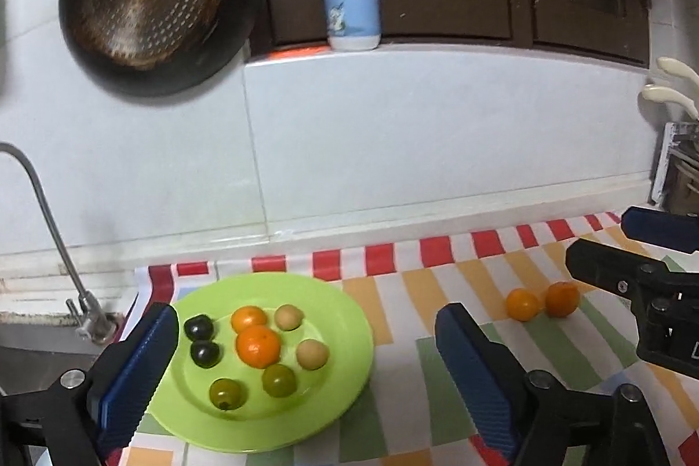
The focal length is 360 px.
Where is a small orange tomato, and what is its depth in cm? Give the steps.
Pixel: (247, 316)
Endpoints: (230, 323), (264, 312)
Size in pixels = √((264 - 230)² + (323 - 312)²) = 36 px
Real size ≈ 3.4 cm
Distance = focal length × real size / size in pixels = 360 × 3.4 / 36 = 34.0 cm
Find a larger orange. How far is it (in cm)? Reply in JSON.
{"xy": [257, 342], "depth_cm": 28.4}
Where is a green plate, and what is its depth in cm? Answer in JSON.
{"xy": [267, 423], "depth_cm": 23.4}
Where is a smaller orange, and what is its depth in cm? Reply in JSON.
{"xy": [563, 295], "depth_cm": 28.5}
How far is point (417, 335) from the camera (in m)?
0.32
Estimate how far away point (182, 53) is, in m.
0.30
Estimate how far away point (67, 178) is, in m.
0.38
